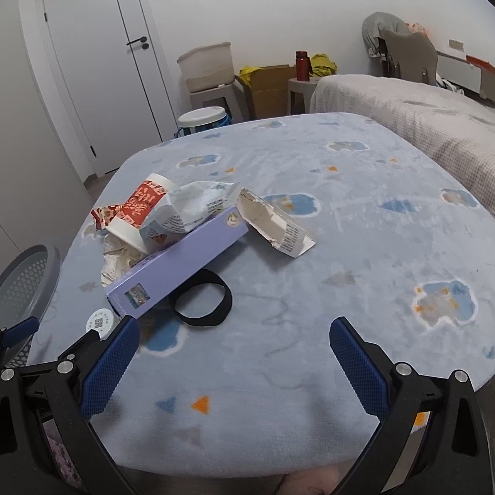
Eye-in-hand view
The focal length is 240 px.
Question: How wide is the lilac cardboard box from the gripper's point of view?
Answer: 3.2 centimetres

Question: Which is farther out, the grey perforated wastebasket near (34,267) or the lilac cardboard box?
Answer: the grey perforated wastebasket

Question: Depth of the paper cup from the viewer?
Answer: 22.2 centimetres

